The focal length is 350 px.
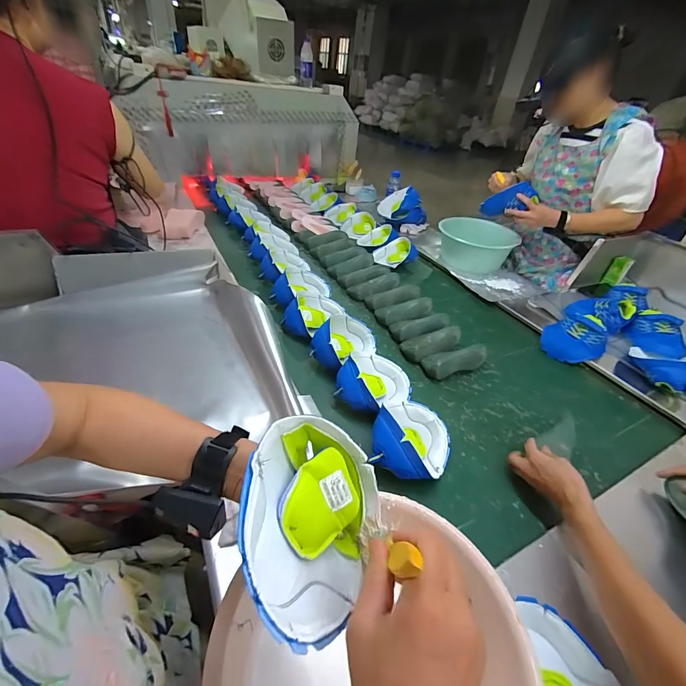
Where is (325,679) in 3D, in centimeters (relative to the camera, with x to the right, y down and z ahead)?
(-2.0, 39.6, 41.1)

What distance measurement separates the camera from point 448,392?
34.12 inches

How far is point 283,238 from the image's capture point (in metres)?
1.423

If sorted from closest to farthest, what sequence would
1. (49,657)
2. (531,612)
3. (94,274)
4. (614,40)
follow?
1. (49,657)
2. (531,612)
3. (94,274)
4. (614,40)

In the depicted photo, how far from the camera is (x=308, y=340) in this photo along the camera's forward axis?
0.936m

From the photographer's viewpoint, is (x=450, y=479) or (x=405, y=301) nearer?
(x=450, y=479)

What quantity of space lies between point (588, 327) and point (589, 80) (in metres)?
0.773

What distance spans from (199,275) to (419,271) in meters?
0.860

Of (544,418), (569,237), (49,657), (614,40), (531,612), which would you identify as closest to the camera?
(49,657)

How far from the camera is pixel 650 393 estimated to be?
3.045 feet

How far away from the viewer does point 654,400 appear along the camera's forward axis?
914 millimetres

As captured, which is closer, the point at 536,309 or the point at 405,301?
the point at 405,301

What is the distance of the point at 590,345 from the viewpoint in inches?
38.72

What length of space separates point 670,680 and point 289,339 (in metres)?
0.845

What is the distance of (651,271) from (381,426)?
144.1 cm

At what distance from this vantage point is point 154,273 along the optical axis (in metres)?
0.963

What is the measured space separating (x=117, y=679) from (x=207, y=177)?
2.173 meters

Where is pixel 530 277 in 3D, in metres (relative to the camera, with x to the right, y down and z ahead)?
(0.745, -0.260, 1.385)

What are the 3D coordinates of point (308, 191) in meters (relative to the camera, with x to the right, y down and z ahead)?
(-0.205, -0.915, 2.101)

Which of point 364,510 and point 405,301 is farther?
point 405,301

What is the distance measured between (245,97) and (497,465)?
81.83 inches

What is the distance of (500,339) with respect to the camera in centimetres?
108.5

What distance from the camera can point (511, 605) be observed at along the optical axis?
0.375 m
